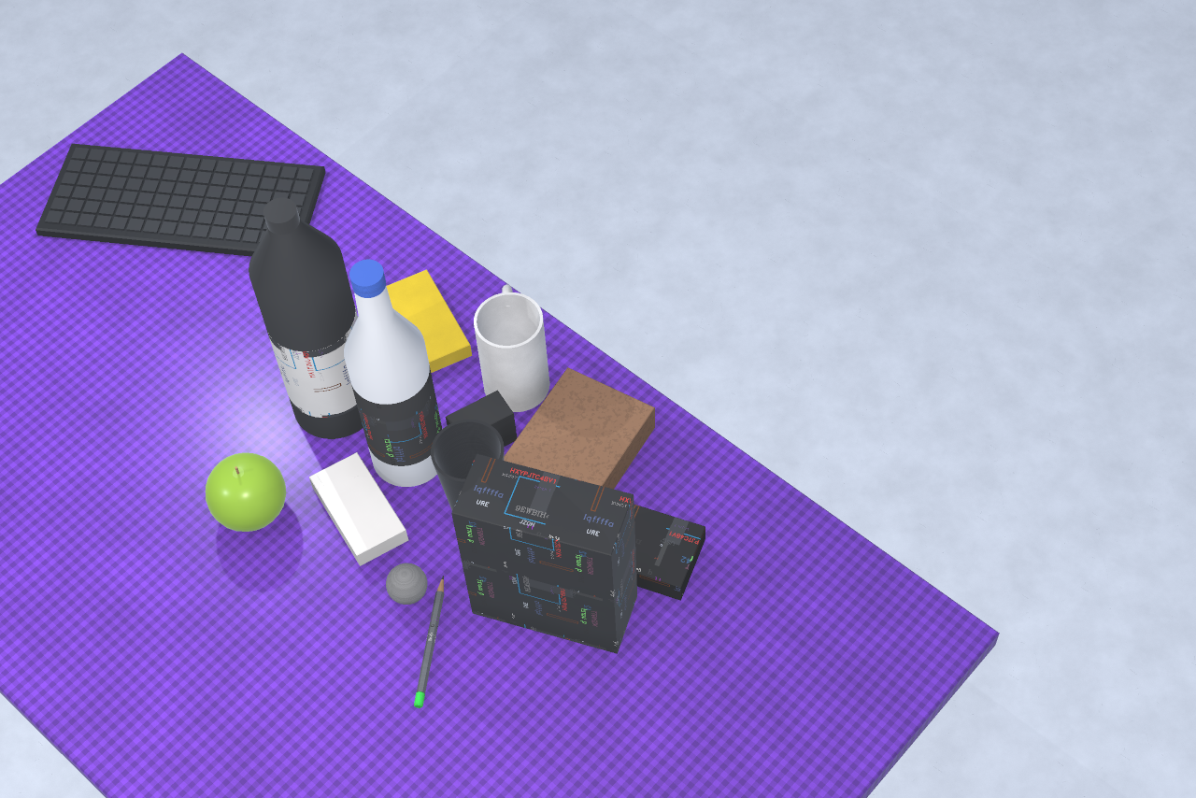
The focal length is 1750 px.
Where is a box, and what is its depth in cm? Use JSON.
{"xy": [584, 432], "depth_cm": 174.7}
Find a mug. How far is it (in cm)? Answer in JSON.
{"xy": [514, 363], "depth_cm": 173.7}
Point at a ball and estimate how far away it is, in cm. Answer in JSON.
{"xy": [406, 583], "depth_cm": 166.1}
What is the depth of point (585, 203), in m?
2.749
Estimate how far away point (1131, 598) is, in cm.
233.2
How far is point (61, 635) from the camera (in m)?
1.685
